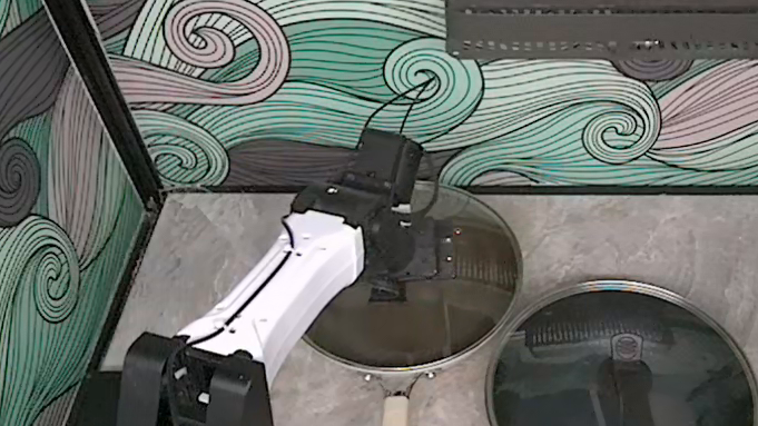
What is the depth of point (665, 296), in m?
1.00
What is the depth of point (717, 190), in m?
1.26
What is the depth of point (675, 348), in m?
1.11
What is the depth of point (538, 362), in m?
1.13
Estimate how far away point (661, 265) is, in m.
1.15
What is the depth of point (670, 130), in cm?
120.6
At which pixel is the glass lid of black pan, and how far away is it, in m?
(622, 403), 1.062 m
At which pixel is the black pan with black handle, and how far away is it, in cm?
(621, 406), 106.2 cm
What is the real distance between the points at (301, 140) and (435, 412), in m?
0.48
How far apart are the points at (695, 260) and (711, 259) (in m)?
0.02
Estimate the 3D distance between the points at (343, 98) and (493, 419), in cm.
53.6
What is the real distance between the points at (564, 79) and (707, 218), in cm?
30.3
